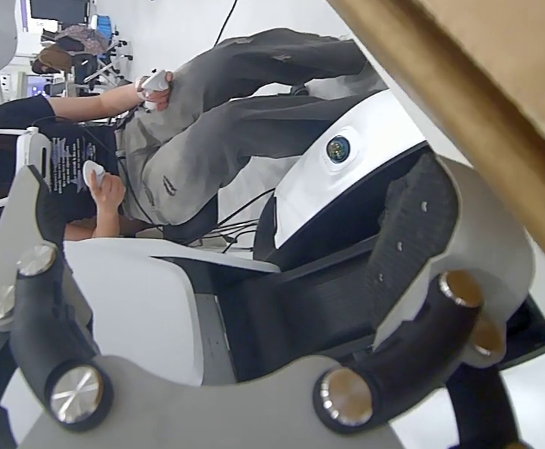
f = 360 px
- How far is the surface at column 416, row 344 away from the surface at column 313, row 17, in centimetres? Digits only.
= 128.2
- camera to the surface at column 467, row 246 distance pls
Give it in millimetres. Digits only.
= 82
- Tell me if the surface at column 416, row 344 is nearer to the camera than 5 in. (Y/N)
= Y
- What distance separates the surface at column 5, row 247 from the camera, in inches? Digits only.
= 3.3
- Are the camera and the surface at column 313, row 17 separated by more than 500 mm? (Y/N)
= Y
